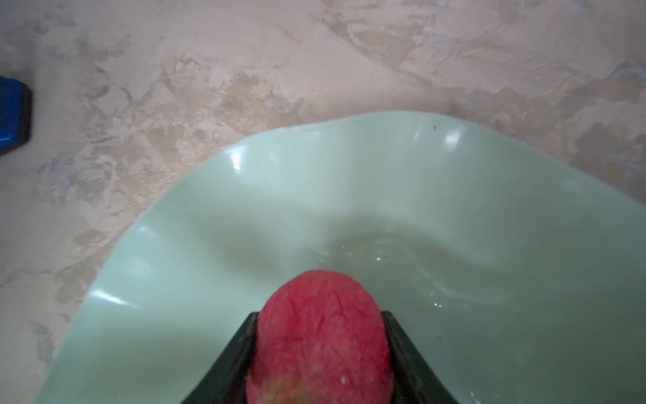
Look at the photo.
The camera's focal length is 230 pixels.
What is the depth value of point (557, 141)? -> 12.5 cm.
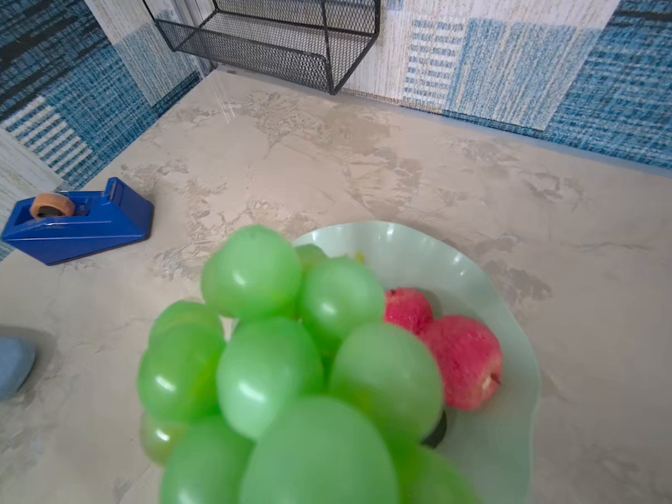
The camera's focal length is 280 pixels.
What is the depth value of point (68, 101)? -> 42.3 cm.
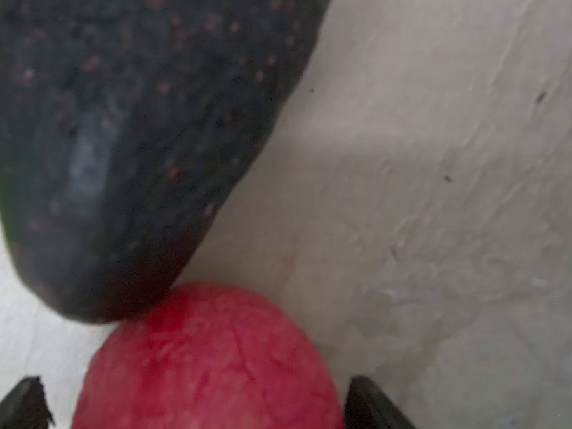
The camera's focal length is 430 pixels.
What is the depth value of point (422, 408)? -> 12.0 cm.
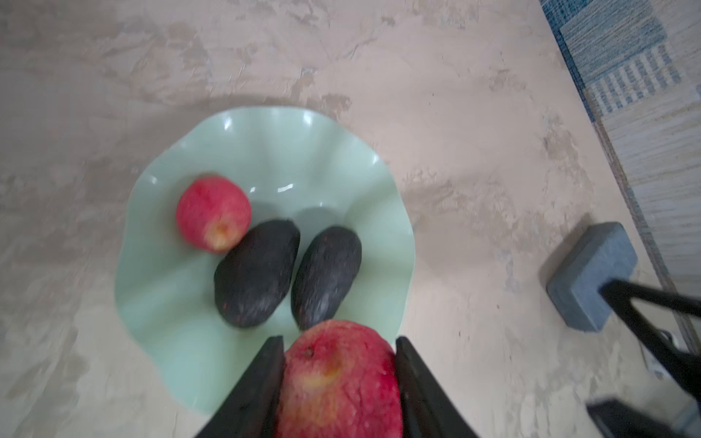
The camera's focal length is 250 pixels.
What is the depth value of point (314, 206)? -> 26.4 cm.
